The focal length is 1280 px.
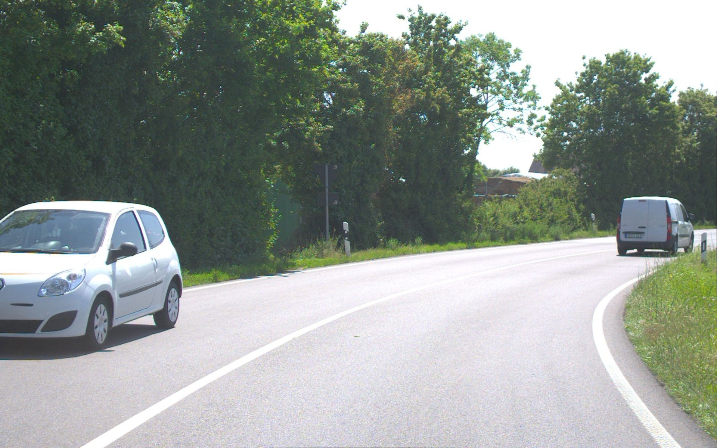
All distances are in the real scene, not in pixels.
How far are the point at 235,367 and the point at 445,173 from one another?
33.4 metres

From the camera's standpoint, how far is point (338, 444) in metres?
8.23

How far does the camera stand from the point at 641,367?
40.7 feet

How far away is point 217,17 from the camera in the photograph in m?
26.6

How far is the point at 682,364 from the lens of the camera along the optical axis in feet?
38.7

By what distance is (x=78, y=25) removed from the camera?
24.0m

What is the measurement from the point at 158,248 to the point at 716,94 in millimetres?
62015

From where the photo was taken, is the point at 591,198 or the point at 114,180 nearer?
the point at 114,180

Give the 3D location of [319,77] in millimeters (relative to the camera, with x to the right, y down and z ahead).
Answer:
(-882, -3381, 30638)

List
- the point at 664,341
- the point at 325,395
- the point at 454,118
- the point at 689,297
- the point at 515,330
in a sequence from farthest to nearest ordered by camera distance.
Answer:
the point at 454,118 > the point at 689,297 > the point at 515,330 > the point at 664,341 > the point at 325,395

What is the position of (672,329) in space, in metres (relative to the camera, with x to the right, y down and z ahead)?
(3.42, 1.18, 13.83)

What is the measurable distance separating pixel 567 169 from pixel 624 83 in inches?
228

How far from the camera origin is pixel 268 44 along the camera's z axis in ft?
92.4

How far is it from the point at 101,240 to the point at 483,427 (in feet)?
24.7

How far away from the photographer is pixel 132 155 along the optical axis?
25009 millimetres

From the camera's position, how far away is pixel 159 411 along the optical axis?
30.1 feet

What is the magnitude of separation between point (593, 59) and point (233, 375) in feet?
178

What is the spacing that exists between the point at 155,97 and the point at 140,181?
1.67m

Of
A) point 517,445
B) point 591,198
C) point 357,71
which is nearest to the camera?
point 517,445

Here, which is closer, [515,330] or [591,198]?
[515,330]

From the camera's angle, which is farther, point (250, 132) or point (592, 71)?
point (592, 71)

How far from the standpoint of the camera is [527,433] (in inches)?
345

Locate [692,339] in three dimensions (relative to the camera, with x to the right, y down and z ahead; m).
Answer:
(3.45, 1.22, 13.14)
